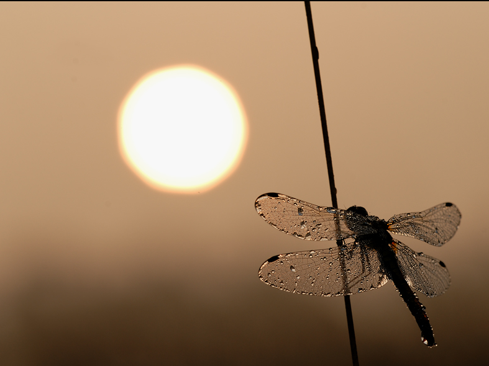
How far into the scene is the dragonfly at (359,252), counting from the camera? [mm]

~91 millimetres.

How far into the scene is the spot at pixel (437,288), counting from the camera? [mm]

~101 millimetres.

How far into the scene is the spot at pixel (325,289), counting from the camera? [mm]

~86 millimetres.

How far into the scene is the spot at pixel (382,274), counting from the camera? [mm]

~91 millimetres.

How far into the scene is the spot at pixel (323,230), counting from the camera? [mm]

~87 millimetres.

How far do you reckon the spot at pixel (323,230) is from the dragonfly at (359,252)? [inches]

~0.4 inches.

